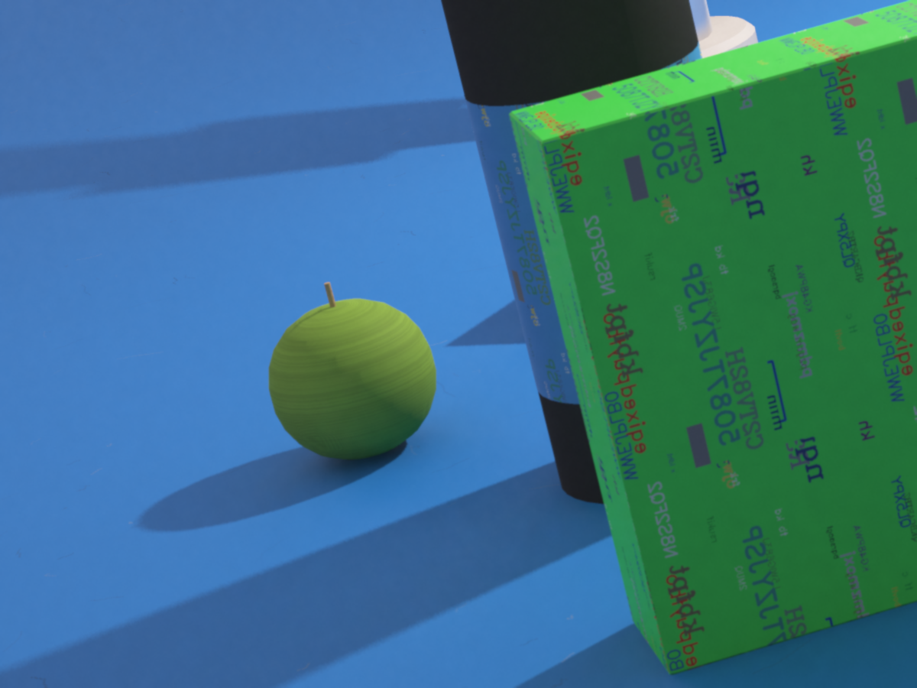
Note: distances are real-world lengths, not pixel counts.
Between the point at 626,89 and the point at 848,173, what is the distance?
0.076 meters

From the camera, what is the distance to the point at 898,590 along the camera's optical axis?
1018mm

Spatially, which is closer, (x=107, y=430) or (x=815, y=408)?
(x=815, y=408)

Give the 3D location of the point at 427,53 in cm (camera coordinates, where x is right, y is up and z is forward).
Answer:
(-2.0, 19.0, 208.2)

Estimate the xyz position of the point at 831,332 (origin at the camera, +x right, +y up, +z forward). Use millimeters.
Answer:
(117, 3, 993)

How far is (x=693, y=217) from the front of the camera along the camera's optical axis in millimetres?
977

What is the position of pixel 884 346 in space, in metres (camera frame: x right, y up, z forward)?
(0.134, -0.001, 0.998)

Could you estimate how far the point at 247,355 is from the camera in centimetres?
149.1

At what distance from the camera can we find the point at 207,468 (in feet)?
4.393

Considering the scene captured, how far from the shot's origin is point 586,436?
3.847ft

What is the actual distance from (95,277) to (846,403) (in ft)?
2.561

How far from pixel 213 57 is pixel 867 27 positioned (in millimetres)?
1293

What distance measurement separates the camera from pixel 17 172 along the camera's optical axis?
80.10 inches

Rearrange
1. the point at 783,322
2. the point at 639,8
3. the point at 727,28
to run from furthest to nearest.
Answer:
the point at 727,28 → the point at 639,8 → the point at 783,322

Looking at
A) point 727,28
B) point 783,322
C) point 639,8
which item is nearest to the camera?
point 783,322

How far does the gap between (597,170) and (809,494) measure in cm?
12.7

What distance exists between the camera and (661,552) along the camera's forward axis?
1001 mm

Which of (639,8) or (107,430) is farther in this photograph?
(107,430)

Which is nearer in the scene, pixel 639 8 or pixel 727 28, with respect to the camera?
pixel 639 8

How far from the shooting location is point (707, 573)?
39.60 inches

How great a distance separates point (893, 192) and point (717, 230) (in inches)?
2.23

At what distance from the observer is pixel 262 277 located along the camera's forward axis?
1.626 meters
